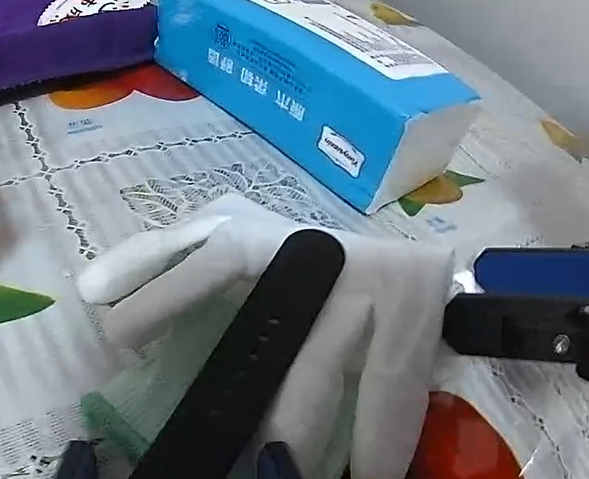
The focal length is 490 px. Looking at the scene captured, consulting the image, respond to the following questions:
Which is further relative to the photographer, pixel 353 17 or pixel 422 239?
pixel 353 17

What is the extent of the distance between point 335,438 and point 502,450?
7.3 centimetres

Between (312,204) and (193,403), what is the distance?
120mm

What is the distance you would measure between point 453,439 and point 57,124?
8.46 inches

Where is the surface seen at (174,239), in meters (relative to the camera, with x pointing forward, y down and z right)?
(0.151, 0.000, -0.038)

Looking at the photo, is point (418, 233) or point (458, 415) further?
point (418, 233)

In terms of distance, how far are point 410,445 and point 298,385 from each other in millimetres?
37

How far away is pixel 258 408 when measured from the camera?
0.381 ft

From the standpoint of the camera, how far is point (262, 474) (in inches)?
3.99

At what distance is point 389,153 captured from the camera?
0.625 ft

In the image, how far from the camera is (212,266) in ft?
0.456

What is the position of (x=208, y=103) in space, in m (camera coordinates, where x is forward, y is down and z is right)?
(0.254, -0.074, -0.043)

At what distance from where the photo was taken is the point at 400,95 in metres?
0.188

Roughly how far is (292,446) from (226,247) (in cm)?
6.1

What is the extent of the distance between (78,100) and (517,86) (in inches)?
23.10

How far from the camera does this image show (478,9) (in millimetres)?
609

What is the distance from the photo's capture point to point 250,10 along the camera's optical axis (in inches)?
8.45

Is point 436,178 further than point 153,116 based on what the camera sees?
Yes

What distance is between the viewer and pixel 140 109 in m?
0.233

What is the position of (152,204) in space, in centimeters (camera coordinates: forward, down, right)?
(18.6, -1.5, -5.5)

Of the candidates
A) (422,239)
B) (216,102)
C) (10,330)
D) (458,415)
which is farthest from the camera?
(216,102)

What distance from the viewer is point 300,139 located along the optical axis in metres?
0.221

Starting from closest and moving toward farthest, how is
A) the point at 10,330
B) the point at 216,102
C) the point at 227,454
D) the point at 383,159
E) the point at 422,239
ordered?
the point at 227,454 → the point at 10,330 → the point at 383,159 → the point at 422,239 → the point at 216,102
